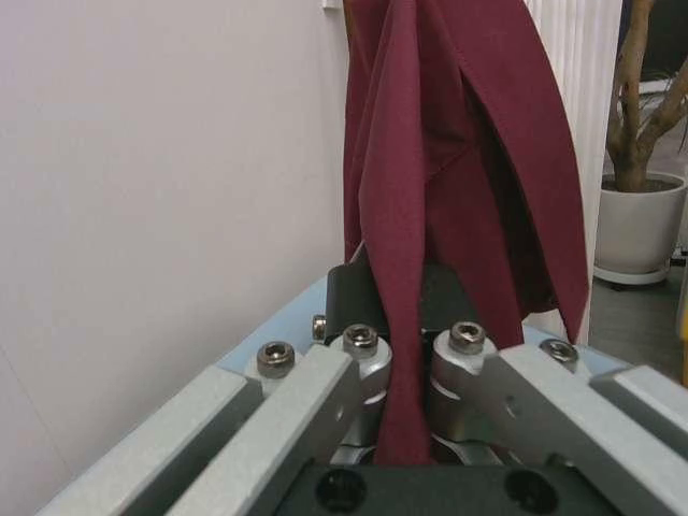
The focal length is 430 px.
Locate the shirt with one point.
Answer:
(452,162)

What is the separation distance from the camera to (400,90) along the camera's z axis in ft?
0.493

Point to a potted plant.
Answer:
(635, 215)

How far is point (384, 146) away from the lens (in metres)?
0.156

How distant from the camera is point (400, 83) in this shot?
0.494ft
